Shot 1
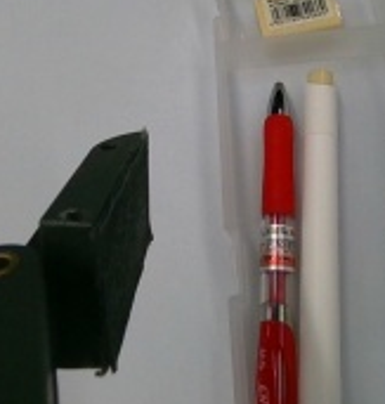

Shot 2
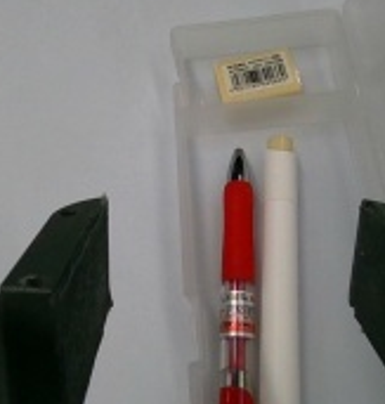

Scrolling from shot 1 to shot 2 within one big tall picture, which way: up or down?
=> up
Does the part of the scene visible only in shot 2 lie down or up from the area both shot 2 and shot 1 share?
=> up
